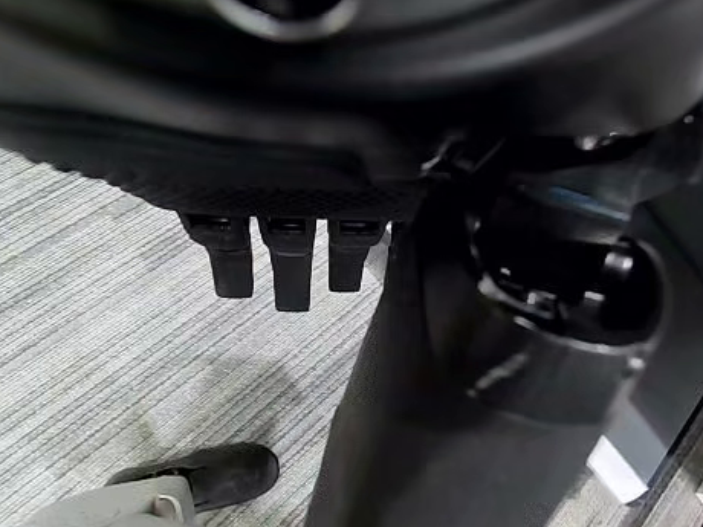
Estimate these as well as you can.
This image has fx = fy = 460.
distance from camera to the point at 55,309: 22.3 inches
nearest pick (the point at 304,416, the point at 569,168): the point at 569,168
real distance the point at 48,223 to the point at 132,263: 4.3 inches
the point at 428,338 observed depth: 2.5 inches
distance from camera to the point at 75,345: 22.1 inches
